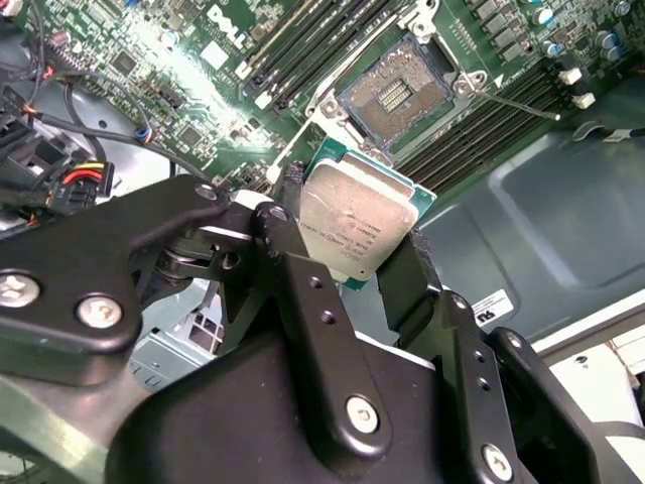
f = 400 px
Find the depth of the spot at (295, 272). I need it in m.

Approximately 0.089 meters.

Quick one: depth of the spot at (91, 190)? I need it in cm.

Approximately 21.1 centimeters.

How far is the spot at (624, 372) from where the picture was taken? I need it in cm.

Approximately 39.5 centimeters.

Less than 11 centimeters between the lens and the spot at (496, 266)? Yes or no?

No.

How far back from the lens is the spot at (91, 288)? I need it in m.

Approximately 0.065 meters.

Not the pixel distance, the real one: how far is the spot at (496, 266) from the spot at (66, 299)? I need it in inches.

Approximately 8.9 inches.

